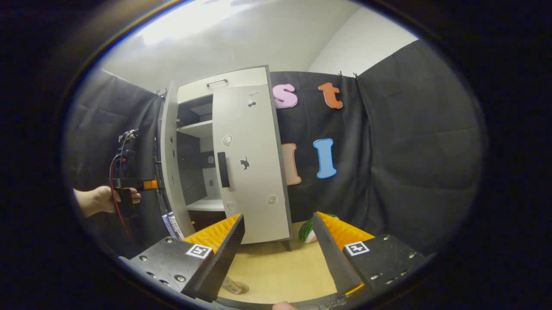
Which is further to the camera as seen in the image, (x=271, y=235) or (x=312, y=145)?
(x=312, y=145)

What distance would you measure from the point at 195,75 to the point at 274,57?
4.760ft

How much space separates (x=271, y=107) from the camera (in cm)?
55.0

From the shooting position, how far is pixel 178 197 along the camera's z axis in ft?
1.56

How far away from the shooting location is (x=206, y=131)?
2.220 ft

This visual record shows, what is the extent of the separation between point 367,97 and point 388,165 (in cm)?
67.3

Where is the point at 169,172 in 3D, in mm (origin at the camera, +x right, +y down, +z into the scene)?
(-443, 64, 445)

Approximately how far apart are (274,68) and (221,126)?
2401mm

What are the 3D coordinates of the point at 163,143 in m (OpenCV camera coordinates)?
(-0.458, -0.068, 0.416)

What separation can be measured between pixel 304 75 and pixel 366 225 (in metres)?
1.59

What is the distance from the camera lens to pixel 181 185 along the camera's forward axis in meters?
0.53

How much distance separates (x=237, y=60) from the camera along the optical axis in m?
1.70

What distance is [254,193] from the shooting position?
53.7 cm

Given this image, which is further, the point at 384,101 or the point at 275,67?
the point at 275,67

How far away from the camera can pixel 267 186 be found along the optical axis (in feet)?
1.77

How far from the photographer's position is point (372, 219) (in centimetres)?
86.7

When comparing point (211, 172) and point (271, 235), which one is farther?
point (211, 172)
